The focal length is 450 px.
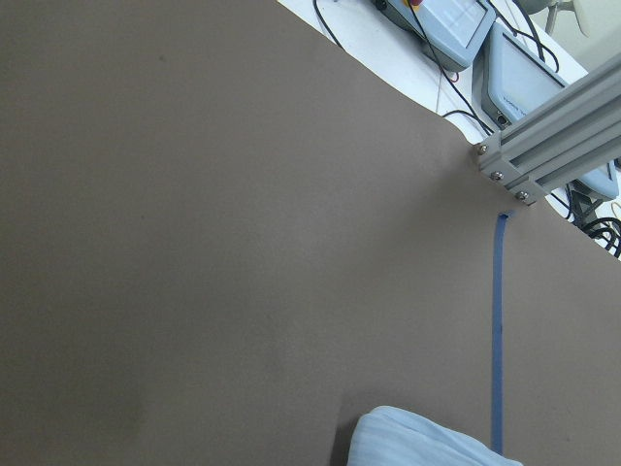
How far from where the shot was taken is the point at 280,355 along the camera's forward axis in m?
0.224

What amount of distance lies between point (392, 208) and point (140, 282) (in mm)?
178

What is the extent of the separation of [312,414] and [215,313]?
6.9 centimetres

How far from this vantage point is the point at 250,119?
0.906 ft

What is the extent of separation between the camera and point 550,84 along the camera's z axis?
78.3cm

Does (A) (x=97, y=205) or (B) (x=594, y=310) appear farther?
(B) (x=594, y=310)

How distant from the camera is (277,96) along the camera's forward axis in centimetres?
29.7

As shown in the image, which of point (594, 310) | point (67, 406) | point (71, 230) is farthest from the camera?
point (594, 310)

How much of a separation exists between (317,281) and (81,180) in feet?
0.426

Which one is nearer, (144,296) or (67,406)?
(67,406)

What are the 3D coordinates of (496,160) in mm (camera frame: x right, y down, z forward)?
(153, -62, 372)

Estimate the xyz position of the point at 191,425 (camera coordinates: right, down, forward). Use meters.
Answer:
(-0.050, 0.080, 0.190)

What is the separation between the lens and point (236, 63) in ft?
0.947

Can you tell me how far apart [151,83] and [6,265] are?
0.405 ft

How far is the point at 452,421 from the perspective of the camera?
0.873 feet

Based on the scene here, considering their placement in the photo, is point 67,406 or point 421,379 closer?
point 67,406

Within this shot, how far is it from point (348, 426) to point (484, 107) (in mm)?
576

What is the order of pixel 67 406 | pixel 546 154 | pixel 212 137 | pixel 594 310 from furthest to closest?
pixel 594 310
pixel 546 154
pixel 212 137
pixel 67 406

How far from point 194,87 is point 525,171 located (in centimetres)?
27.0

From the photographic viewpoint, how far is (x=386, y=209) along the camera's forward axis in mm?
309

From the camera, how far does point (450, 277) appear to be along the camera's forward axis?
0.316 m

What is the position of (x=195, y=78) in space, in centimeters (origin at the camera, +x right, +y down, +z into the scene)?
(-6.8, -9.3, 26.6)

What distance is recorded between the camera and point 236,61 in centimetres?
29.0
